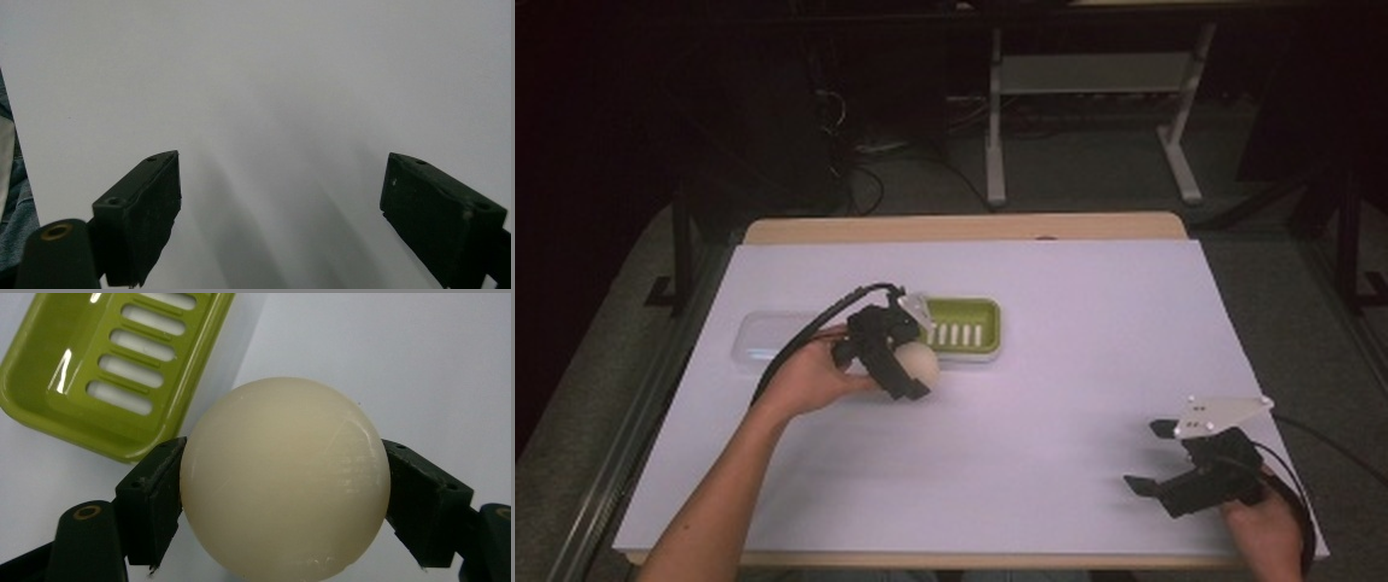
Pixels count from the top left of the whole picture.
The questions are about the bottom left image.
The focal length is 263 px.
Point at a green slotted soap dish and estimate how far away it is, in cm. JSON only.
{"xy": [114, 371], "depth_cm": 15.7}
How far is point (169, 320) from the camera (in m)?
0.161
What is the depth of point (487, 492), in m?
0.157
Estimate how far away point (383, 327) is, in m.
0.168
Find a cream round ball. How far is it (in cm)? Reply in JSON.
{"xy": [283, 480], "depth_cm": 7.5}
